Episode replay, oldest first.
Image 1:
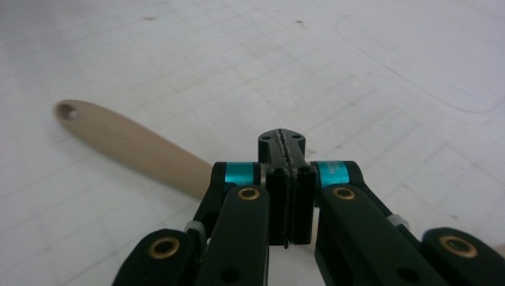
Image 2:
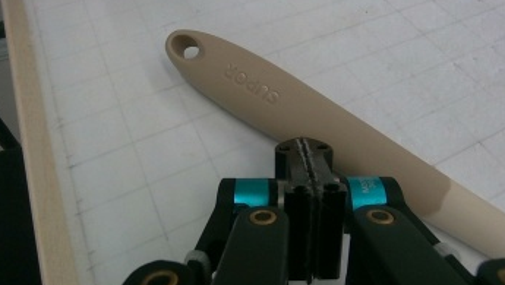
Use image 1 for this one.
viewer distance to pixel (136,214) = 129 mm.
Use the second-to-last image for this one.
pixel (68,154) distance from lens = 147 mm.
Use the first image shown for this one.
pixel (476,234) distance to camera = 132 mm.
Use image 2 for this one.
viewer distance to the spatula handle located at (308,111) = 99 mm.
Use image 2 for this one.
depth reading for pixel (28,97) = 139 mm.
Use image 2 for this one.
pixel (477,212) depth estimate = 86 mm.
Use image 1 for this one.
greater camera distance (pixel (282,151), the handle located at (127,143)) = The handle located at (127,143).
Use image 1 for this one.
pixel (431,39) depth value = 235 mm.
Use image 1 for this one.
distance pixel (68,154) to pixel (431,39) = 301 mm.
